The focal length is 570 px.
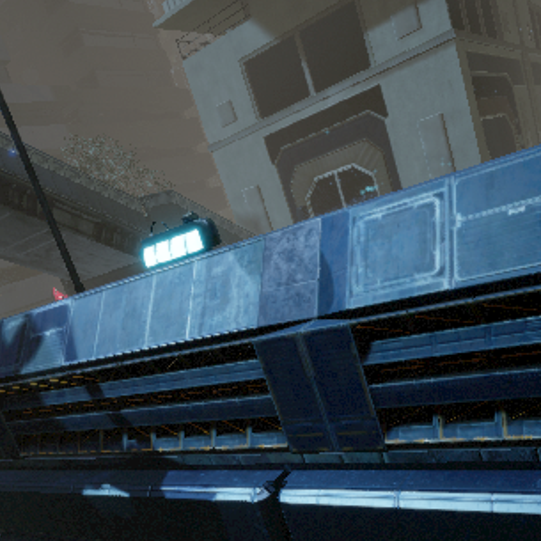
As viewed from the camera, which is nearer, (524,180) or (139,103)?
(524,180)

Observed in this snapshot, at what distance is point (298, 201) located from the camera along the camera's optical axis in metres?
26.8

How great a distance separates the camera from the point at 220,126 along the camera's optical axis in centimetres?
2825

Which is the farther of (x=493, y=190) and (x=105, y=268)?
(x=105, y=268)

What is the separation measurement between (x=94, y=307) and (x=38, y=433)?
2209 millimetres

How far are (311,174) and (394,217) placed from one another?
21806 millimetres

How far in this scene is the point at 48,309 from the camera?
779cm

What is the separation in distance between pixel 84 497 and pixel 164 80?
1987 inches

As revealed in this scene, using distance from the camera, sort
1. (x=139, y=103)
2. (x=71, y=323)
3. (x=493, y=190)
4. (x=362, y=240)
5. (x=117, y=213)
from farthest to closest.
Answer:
(x=139, y=103)
(x=117, y=213)
(x=71, y=323)
(x=362, y=240)
(x=493, y=190)

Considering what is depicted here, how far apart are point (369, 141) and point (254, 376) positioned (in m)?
20.5

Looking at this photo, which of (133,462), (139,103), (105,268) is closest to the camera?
(133,462)

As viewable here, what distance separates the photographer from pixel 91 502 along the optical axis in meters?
6.64

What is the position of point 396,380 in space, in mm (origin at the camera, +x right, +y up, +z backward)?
(1027, -914, -4504)

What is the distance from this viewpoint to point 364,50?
23875mm

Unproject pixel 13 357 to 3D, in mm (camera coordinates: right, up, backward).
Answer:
(-3602, -1270, -7962)

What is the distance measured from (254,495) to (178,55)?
75.2m

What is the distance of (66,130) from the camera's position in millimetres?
41357

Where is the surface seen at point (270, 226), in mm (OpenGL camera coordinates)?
(30, 1878, -27965)

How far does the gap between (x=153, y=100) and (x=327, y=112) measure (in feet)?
91.6

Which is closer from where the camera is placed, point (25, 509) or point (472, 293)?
point (472, 293)

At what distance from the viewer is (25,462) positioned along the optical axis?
320 inches

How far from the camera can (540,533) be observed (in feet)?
11.7

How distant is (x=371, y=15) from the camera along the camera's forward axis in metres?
23.2
